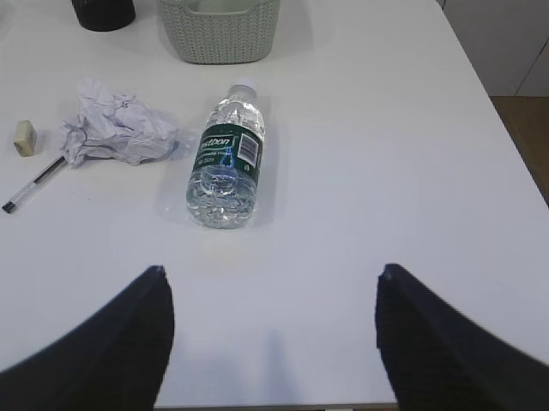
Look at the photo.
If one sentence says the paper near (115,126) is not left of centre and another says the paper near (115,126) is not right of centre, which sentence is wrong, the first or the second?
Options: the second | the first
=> the first
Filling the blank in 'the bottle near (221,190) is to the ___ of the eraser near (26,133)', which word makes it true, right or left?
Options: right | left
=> right
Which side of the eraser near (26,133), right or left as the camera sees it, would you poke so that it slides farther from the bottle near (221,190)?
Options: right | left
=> right
